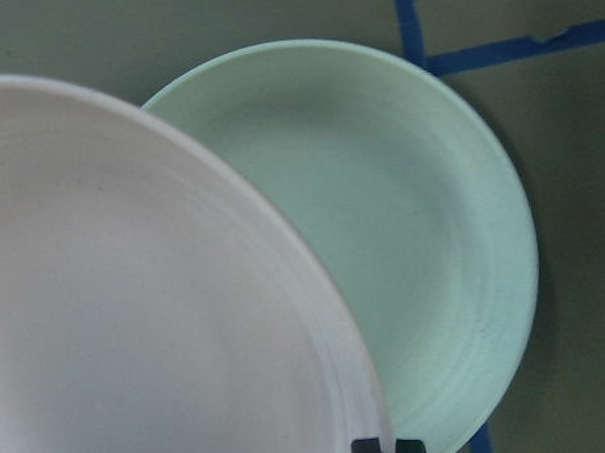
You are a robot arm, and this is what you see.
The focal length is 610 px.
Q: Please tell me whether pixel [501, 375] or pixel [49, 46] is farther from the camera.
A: pixel [49, 46]
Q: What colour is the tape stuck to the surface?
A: The tape is blue.
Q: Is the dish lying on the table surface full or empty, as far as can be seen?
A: It looks empty
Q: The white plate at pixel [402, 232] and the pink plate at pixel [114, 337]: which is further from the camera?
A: the white plate
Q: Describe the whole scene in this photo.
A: A pale pinkish-white dish is close to the camera on the left, overlapping a light green dish behind it. The green dish sits on a dull grey-brown surface marked with strips of blue tape. Small dark tips, probably of the gripper, show at the bottom edge by the rim of the nearer dish.
